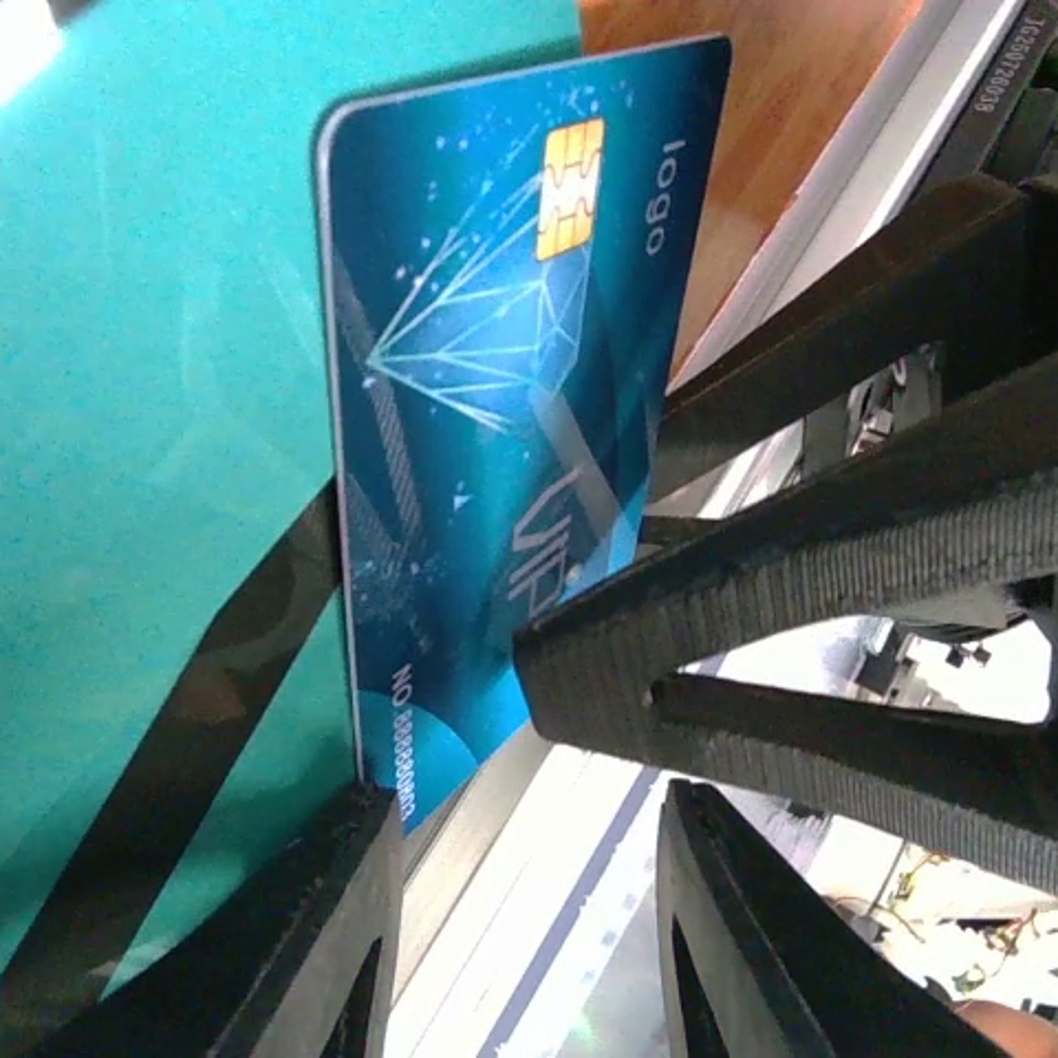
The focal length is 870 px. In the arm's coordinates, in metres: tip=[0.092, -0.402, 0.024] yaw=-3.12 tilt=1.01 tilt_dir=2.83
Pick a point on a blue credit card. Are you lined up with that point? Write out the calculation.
Blue credit card: pixel (512, 214)
Going straight down, the gripper lands at: (417, 758)
Error right in the picture ≈ 0.019 m
Error up in the picture ≈ 0.060 m
Picture right, in the arm's axes = (cos(yaw), sin(yaw)) = (cos(-3.12), sin(-3.12)) = (-1.000, -0.022)
Picture up, in the arm's axes = (-sin(yaw), cos(yaw)) = (0.022, -1.000)
Move = error right × picture right + error up × picture up = 0.019 × (-1.000, -0.022) + 0.060 × (0.022, -1.000) = (-0.018, -0.060) m
Target = tip + move = (0.092, -0.402) + (-0.018, -0.060) = (0.074, -0.462) m
Distance to move = √((-0.018)² + (-0.060)²) = 0.063 m
Lined up (within 0.02 m)? 0.063 ≥ 0.02, so no
